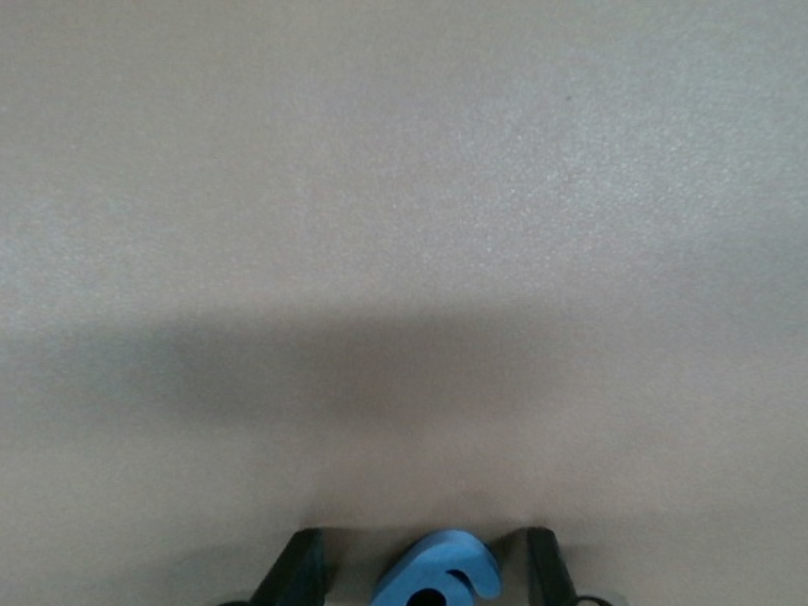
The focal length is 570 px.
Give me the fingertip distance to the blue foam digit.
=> 24 millimeters, roughly.
